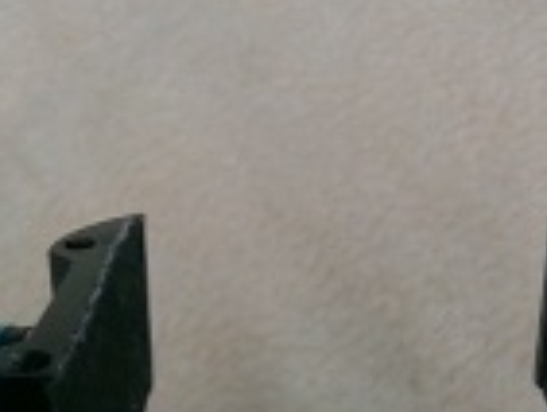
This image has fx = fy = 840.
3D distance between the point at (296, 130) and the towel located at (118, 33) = 49mm
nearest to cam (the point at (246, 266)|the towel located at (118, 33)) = The point at (246, 266)
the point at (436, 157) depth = 176mm
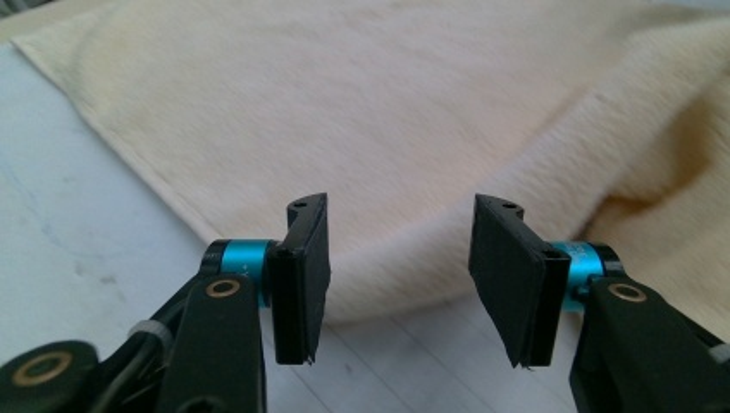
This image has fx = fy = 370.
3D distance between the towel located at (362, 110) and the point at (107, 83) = 155mm
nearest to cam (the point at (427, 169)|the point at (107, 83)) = The point at (427, 169)
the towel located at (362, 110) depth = 215mm
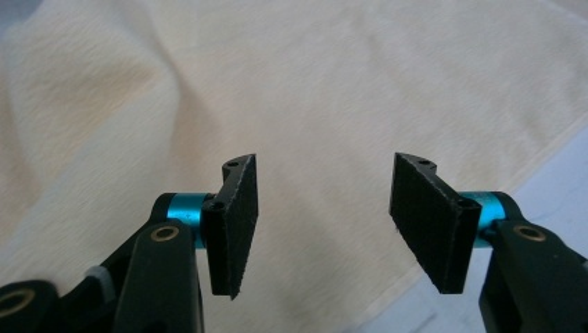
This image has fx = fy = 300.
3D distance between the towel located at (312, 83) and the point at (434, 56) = 100mm
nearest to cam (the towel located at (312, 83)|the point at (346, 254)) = The point at (346, 254)
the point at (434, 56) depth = 232mm
